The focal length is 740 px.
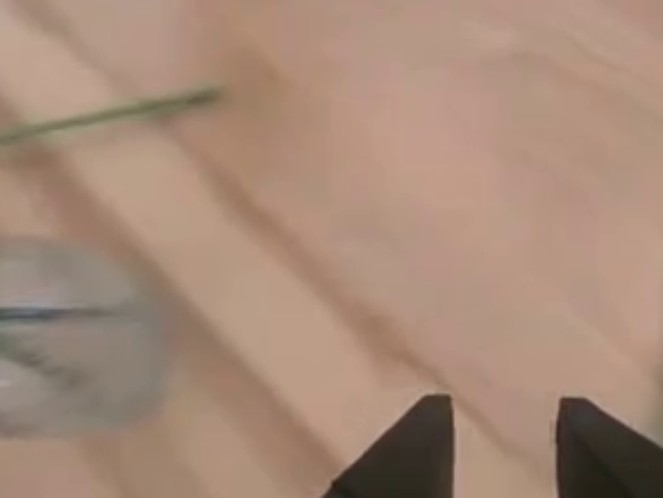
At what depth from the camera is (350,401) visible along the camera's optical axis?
0.270 meters

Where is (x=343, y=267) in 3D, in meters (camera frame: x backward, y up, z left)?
(-0.284, -0.007, -0.006)

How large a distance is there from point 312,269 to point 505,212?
0.079m

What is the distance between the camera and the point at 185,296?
1.040ft

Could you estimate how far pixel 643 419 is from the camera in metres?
0.219

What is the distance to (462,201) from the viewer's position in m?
0.267

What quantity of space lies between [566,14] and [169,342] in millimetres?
204

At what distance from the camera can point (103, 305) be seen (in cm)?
32.0

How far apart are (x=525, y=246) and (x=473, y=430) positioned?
0.067 metres

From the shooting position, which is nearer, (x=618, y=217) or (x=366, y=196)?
(x=618, y=217)

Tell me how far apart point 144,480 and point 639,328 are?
0.673ft

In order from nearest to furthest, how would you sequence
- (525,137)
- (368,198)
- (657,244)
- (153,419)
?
(657,244)
(525,137)
(368,198)
(153,419)

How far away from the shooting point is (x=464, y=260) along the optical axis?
0.261 m

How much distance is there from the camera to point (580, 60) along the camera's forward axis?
0.844 feet

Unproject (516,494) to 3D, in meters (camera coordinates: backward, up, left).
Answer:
(-0.233, -0.082, -0.062)

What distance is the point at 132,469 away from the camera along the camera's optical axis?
1.017 feet

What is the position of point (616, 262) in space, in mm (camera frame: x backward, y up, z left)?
(-234, -4, -96)

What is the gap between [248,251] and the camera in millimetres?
307

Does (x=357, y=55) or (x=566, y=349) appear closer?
(x=566, y=349)

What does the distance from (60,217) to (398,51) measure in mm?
178

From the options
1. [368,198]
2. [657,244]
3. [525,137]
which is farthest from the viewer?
[368,198]

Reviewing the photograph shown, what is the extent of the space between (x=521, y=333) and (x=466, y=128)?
0.080 m
